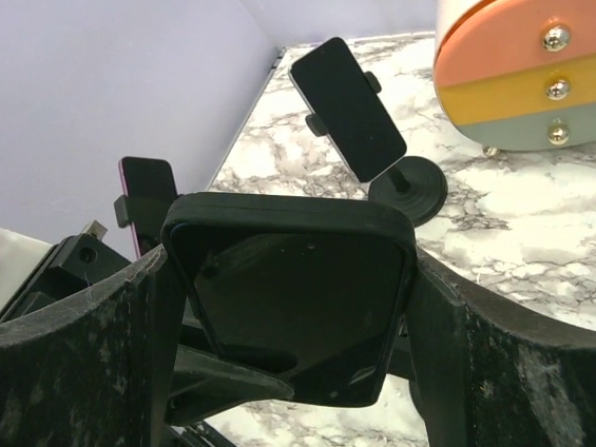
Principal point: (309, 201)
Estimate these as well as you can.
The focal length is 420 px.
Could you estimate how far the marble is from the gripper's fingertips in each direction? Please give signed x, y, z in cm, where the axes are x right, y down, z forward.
(27.7, 1.1, 32.9)
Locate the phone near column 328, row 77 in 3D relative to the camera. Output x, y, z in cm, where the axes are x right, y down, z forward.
(2.0, -12.6, 41.9)
